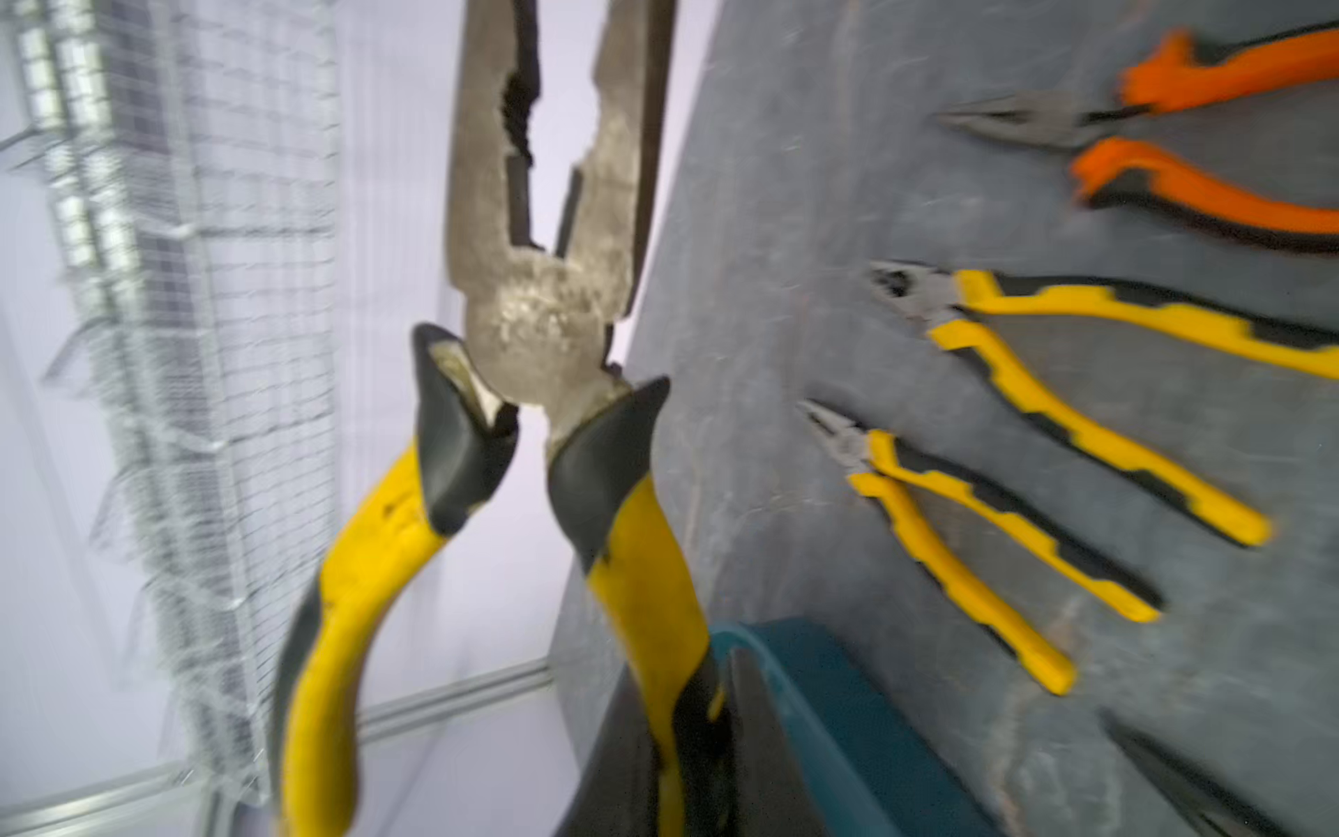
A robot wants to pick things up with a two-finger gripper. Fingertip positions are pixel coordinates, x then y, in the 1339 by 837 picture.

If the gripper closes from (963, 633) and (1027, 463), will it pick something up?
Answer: Yes

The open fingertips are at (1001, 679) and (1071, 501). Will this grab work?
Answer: No

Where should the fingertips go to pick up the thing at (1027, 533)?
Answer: [[905, 568], [984, 443]]

